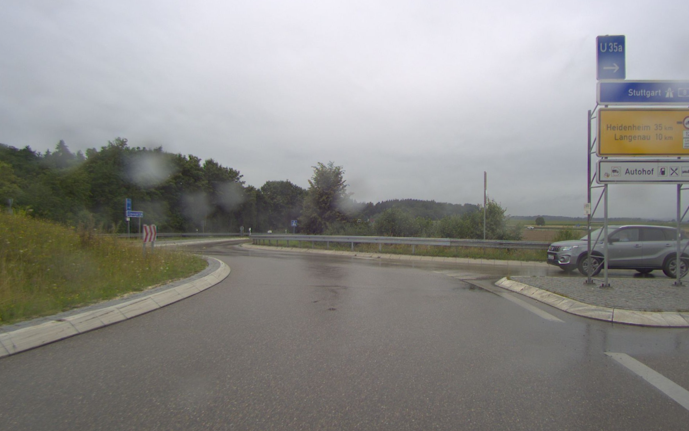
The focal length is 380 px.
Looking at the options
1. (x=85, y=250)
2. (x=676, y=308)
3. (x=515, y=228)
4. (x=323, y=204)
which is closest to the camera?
(x=676, y=308)

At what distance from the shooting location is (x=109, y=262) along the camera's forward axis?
9748 millimetres

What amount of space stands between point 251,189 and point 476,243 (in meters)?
58.1

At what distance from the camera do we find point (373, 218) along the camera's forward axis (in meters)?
26.1

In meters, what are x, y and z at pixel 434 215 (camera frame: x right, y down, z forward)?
(6.13, 0.01, 26.18)

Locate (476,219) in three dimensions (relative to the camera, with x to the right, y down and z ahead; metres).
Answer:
(7.41, 0.25, 21.71)

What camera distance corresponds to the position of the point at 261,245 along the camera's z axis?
84.7 ft

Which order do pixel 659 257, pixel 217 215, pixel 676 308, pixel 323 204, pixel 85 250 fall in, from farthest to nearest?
pixel 217 215, pixel 323 204, pixel 659 257, pixel 85 250, pixel 676 308

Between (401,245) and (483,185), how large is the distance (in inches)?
193

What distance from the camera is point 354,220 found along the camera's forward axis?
29.7 meters

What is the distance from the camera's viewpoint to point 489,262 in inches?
643

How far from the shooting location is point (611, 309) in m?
6.31

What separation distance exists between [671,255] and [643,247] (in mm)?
930

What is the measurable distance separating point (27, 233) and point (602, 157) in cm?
1358

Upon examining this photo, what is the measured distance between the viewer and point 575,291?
25.2 feet

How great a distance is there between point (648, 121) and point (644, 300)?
3.90 meters

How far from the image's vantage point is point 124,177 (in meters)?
50.0

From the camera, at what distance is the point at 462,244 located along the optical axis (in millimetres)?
18534

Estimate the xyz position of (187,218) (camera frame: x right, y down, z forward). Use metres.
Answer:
(-24.73, 0.39, 60.21)

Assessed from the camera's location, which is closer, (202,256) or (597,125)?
(597,125)

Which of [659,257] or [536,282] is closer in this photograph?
[536,282]

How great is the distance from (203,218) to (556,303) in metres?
57.9
